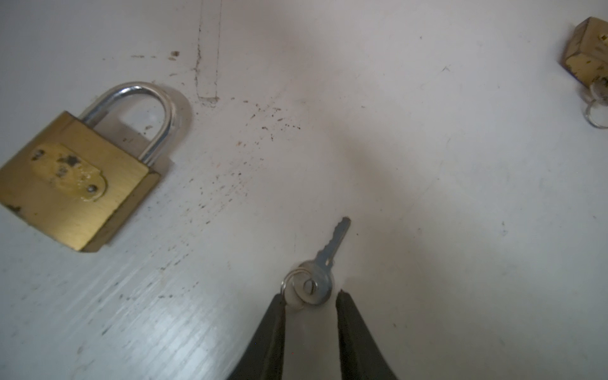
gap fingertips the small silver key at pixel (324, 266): 2 cm
